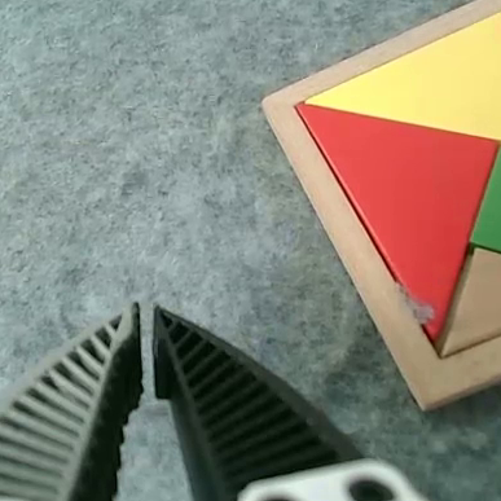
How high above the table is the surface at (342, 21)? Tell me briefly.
The surface at (342, 21) is 0.0 in above the table.

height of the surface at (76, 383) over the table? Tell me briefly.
Measured up from the table, the surface at (76, 383) is at 3.3 in.

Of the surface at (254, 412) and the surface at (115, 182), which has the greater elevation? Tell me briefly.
The one that's higher is the surface at (254, 412).

